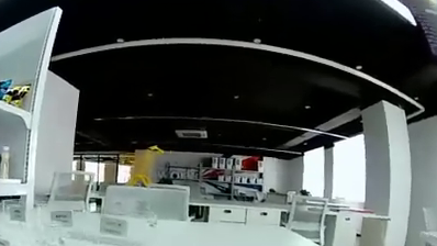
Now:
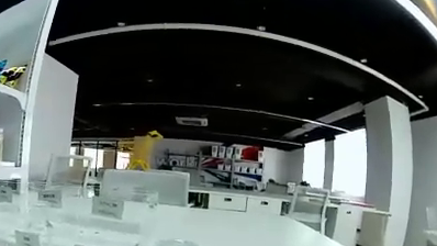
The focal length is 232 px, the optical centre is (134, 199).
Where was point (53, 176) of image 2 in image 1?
[56, 191]
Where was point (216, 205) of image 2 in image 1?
[216, 218]
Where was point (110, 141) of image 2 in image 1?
[111, 154]
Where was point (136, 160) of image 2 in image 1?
[137, 175]
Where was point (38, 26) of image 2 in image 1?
[41, 46]
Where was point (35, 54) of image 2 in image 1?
[39, 73]
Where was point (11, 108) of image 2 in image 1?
[16, 126]
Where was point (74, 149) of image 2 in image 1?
[75, 163]
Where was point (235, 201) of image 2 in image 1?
[235, 213]
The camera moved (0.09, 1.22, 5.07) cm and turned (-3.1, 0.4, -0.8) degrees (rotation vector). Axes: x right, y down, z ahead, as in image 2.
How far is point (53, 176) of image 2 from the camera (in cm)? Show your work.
In image 1: (56, 191)
Lens distortion: too large to triangulate
Depth by eye ~ 201.7 cm
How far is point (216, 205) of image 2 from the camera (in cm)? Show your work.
In image 1: (216, 218)
Lens distortion: small
With the camera's turn undone = (216, 218) rotated by (3.1, -0.4, 0.8) degrees = (214, 207)
Shift in x = 214 - 216 = -2 px, too small to triangulate
Depth by eye ~ 226.1 cm
